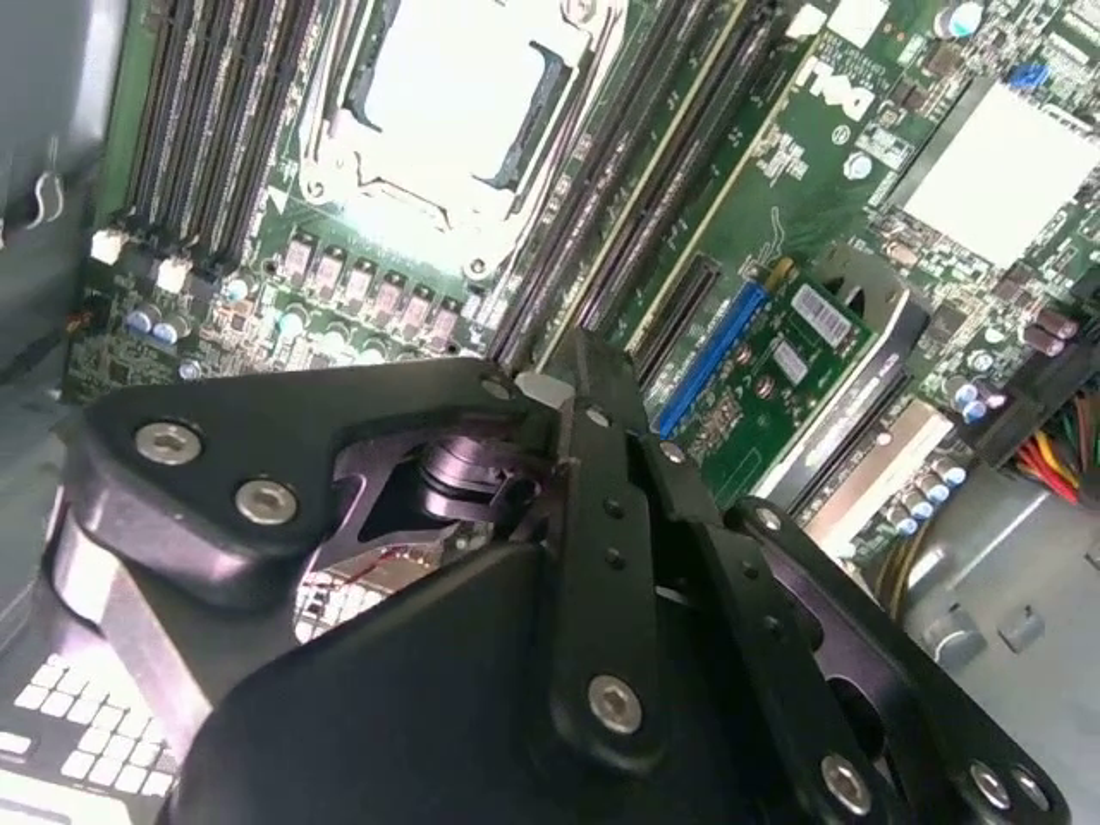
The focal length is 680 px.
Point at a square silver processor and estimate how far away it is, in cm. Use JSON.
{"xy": [999, 171], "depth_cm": 20.1}
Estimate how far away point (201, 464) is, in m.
0.072
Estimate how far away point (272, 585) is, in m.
0.069
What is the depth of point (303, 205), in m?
0.217
